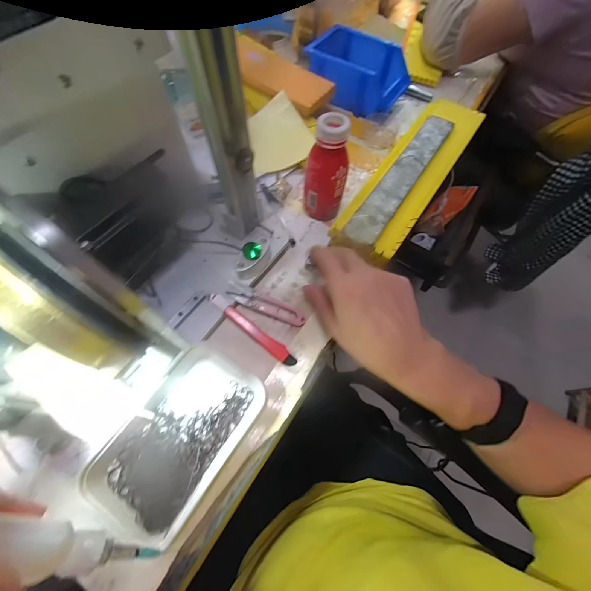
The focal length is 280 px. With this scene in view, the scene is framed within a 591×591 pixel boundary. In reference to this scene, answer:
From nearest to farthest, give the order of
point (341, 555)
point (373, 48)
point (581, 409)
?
1. point (341, 555)
2. point (373, 48)
3. point (581, 409)

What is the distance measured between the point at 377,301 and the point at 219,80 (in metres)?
0.229

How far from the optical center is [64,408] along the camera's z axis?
0.900 feet

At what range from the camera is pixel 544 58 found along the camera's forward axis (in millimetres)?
590

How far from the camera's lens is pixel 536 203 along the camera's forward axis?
2.427ft

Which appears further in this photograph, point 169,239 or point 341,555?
point 169,239

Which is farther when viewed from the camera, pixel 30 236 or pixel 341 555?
pixel 341 555

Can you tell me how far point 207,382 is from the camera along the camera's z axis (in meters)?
0.313

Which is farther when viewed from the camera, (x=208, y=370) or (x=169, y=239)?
(x=169, y=239)

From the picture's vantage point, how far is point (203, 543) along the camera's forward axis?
0.847ft

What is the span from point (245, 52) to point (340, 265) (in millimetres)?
531

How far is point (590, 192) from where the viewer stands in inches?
24.97

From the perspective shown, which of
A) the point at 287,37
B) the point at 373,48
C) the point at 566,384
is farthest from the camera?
the point at 566,384

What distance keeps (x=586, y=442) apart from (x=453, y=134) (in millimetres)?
430

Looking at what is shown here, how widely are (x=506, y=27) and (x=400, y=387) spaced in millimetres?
686

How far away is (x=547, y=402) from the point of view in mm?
1128

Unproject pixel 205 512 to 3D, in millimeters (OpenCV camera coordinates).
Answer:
(-88, 212, 269)

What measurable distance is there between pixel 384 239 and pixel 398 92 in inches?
15.68

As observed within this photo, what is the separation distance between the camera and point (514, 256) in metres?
0.829

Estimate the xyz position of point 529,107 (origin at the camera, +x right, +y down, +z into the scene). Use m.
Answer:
(0.572, -0.461, 0.674)

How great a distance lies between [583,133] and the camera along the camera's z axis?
0.598 meters

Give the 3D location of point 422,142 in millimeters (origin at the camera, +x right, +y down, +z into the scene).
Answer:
(190, -230, 413)

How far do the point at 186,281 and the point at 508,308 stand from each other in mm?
1334
